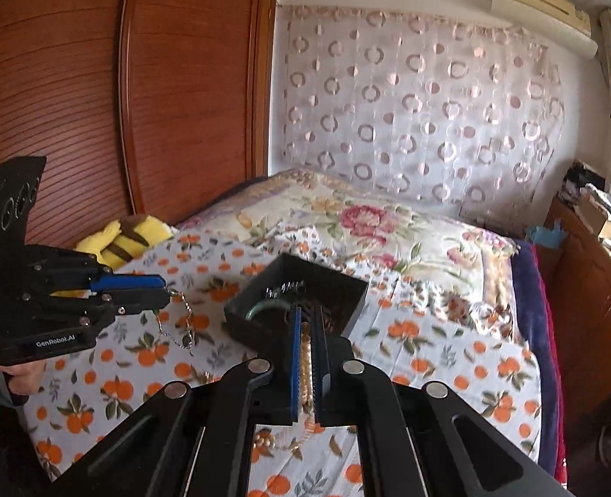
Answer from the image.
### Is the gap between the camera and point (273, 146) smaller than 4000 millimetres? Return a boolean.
True

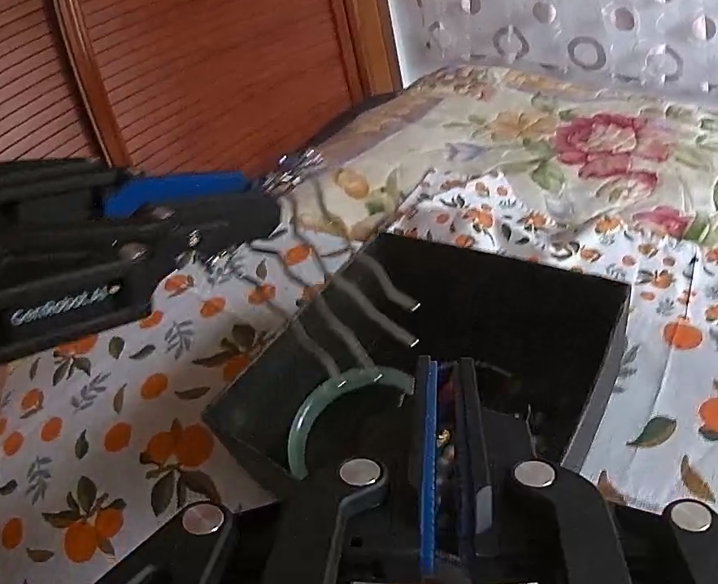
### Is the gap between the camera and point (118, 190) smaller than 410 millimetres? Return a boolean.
True

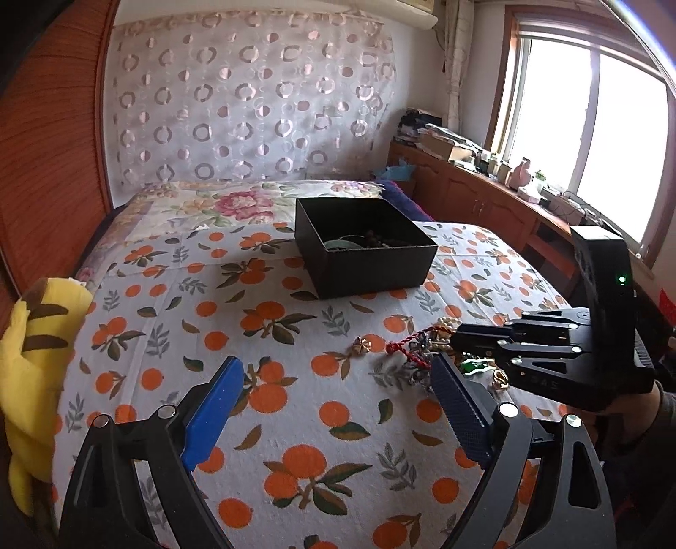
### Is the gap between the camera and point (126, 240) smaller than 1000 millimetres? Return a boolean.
True

